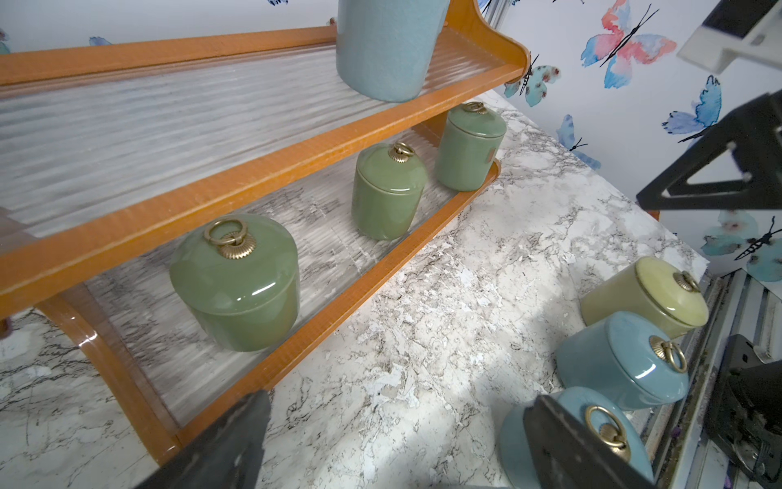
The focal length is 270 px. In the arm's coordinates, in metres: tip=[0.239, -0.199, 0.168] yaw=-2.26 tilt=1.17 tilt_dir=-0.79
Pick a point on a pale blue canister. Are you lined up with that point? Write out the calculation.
Pale blue canister: at (585, 403)
Going straight down, the gripper lands at: (347, 451)
Gap right in the picture ~ 0.156 m
Gap up in the picture ~ 0.024 m
Picture right, in the arm's axes = (cos(yaw), sin(yaw)) = (cos(-2.26), sin(-2.26)) = (-0.636, -0.772)
Picture up, in the arm's axes = (-sin(yaw), cos(yaw)) = (0.772, -0.636)
Move = gap right * picture right + gap up * picture up = 0.156 * (-0.636, -0.772) + 0.024 * (0.772, -0.636) = (-0.081, -0.136) m
New position = tip + move = (0.239, -0.199) + (-0.081, -0.136) = (0.158, -0.335) m
Distance to move = sqrt((-0.081)**2 + (-0.136)**2) = 0.158 m
Lined up (within 0.02 m)? 0.158 >= 0.02, so no
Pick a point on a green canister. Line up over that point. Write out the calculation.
Green canister: at (234, 263)
Going straight down, the gripper lands at: (347, 451)
Gap right in the picture ~ -0.088 m
Gap up in the picture ~ 0.077 m
Picture right, in the arm's axes = (cos(yaw), sin(yaw)) = (cos(-2.26), sin(-2.26)) = (-0.636, -0.772)
Picture up, in the arm's axes = (-sin(yaw), cos(yaw)) = (0.772, -0.636)
Move = gap right * picture right + gap up * picture up = -0.088 * (-0.636, -0.772) + 0.077 * (0.772, -0.636) = (0.115, 0.019) m
New position = tip + move = (0.239, -0.199) + (0.115, 0.019) = (0.354, -0.180) m
Distance to move = sqrt(0.115**2 + 0.019**2) = 0.117 m
Lined up before moving (within 0.02 m)? 0.117 >= 0.02, so no
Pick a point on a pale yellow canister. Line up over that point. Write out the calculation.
Pale yellow canister: at (655, 291)
Going straight down, the gripper lands at: (347, 451)
Gap right in the picture ~ 0.290 m
Gap up in the picture ~ 0.126 m
Picture right, in the arm's axes = (cos(yaw), sin(yaw)) = (cos(-2.26), sin(-2.26)) = (-0.636, -0.772)
Picture up, in the arm's axes = (-sin(yaw), cos(yaw)) = (0.772, -0.636)
Move = gap right * picture right + gap up * picture up = 0.290 * (-0.636, -0.772) + 0.126 * (0.772, -0.636) = (-0.087, -0.304) m
New position = tip + move = (0.239, -0.199) + (-0.087, -0.304) = (0.152, -0.503) m
Distance to move = sqrt((-0.087)**2 + (-0.304)**2) = 0.316 m
Lined up before moving (within 0.02 m)? 0.316 >= 0.02, so no
